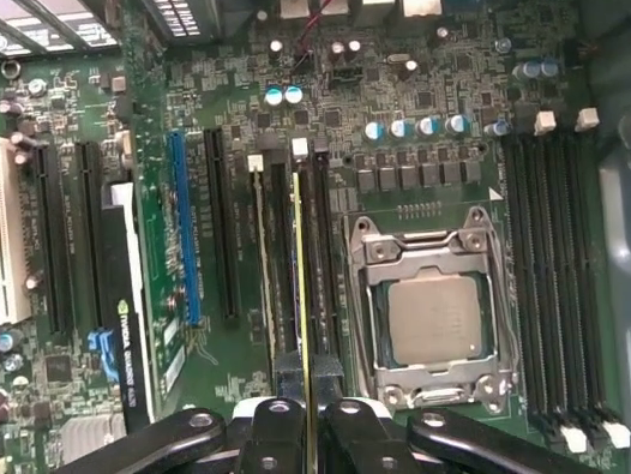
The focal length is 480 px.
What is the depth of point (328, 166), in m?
0.226
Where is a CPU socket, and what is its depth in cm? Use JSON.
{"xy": [430, 311], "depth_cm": 22.5}
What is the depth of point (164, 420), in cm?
10.3
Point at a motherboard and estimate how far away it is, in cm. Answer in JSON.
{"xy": [392, 174], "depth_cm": 22.7}
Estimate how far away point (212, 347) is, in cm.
23.0
